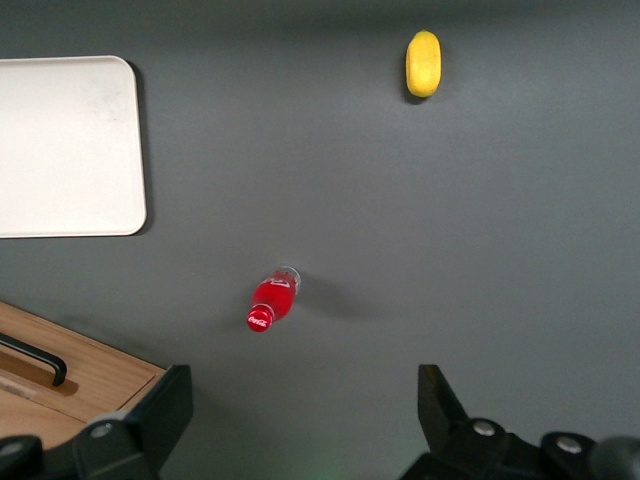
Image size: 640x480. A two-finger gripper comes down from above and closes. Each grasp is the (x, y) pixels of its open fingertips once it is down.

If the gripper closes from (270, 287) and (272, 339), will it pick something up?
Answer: Yes

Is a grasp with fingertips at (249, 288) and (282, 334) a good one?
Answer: Yes

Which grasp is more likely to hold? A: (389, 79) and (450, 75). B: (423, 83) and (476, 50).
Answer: A

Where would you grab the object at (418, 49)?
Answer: [[397, 67], [442, 65]]

